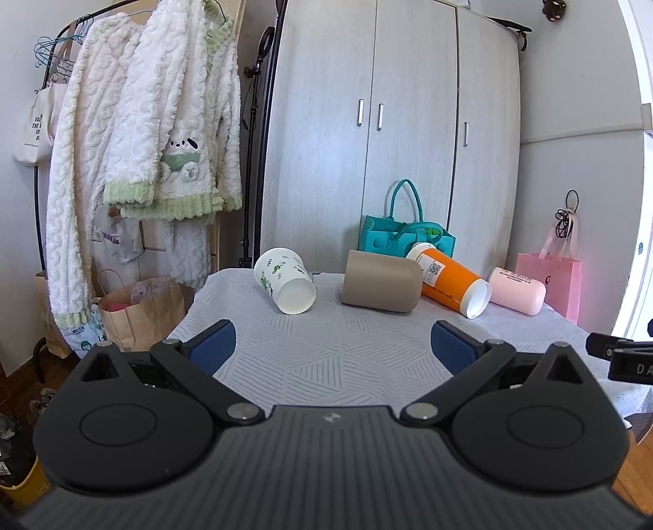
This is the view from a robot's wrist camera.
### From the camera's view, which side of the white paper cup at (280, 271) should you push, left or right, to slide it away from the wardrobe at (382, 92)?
Right

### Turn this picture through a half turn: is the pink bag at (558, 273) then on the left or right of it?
Left

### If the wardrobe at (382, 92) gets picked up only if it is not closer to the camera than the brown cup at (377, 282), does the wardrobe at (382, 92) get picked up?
Yes

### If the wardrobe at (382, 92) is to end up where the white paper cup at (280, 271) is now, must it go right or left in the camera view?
Left

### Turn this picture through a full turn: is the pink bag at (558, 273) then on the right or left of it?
Right

